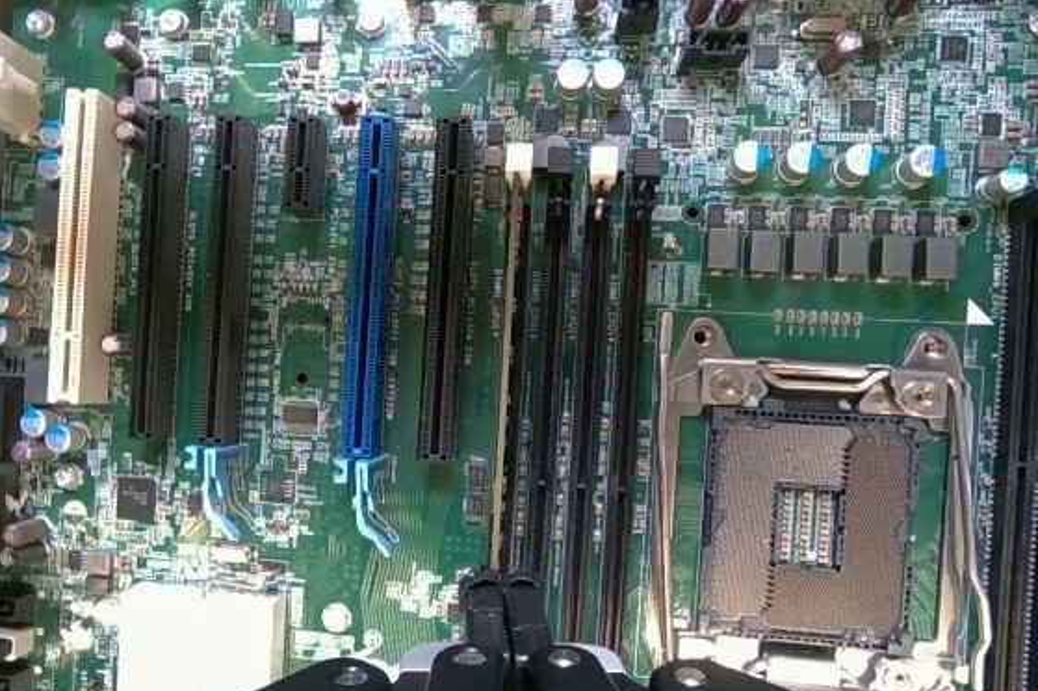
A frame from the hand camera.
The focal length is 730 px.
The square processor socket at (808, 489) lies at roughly 184 mm from the camera.
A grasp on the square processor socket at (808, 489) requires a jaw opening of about 49 mm.
